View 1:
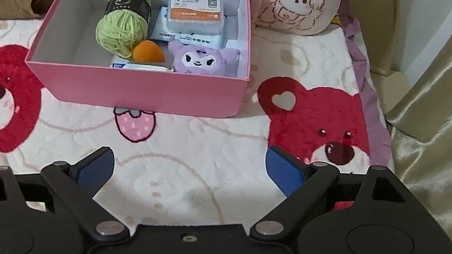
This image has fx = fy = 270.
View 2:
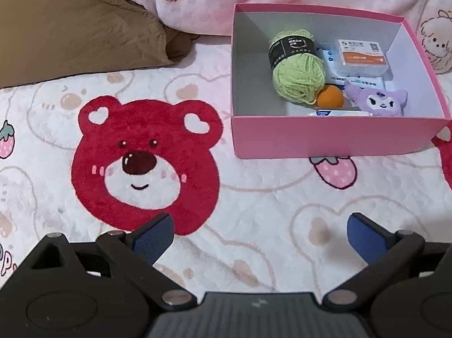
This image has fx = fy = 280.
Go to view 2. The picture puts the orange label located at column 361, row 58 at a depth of 40.4 centimeters.
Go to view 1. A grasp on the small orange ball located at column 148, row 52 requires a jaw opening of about 4.5 centimeters.
